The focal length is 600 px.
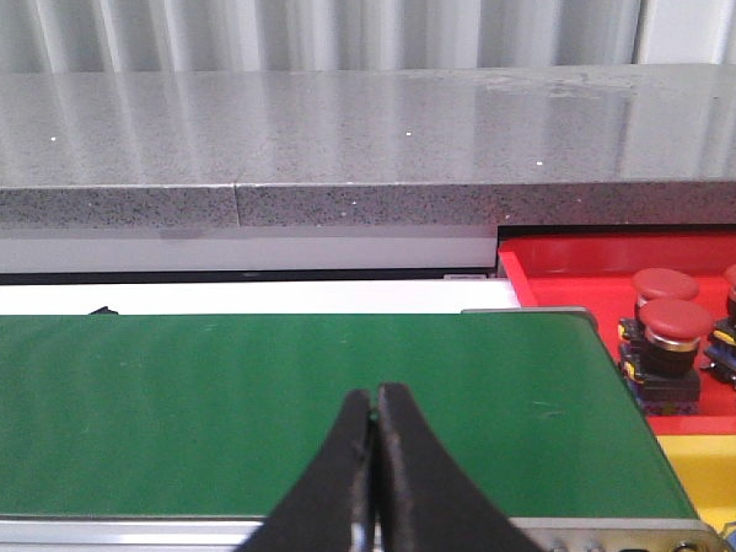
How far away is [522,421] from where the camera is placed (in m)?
0.277

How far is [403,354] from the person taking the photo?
32.5cm

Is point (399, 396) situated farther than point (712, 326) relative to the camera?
No

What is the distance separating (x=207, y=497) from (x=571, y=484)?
0.145 metres

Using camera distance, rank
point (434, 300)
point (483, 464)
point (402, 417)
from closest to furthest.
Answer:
point (402, 417) < point (483, 464) < point (434, 300)

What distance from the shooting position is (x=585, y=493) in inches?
9.45

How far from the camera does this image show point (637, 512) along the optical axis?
9.11 inches

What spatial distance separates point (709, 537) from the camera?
0.224 meters

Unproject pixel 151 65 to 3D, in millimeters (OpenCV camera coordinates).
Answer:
(-342, -332, 962)

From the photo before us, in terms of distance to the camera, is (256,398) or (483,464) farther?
(256,398)

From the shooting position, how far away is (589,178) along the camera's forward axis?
0.493 m

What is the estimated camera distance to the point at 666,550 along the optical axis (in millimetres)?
226

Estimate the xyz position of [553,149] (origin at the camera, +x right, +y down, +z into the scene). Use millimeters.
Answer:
(175, -119, 570)

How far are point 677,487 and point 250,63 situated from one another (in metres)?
0.886

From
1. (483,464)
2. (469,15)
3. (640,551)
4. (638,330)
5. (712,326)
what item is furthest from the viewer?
(469,15)

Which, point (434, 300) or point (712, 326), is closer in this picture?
point (712, 326)

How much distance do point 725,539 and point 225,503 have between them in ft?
0.730

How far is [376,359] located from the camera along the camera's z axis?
1.056 ft

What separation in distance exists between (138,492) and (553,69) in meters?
0.923

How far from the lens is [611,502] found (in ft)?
0.774

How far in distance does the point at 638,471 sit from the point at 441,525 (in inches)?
8.37

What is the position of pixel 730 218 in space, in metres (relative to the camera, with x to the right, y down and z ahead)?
(0.297, -0.047, 0.498)
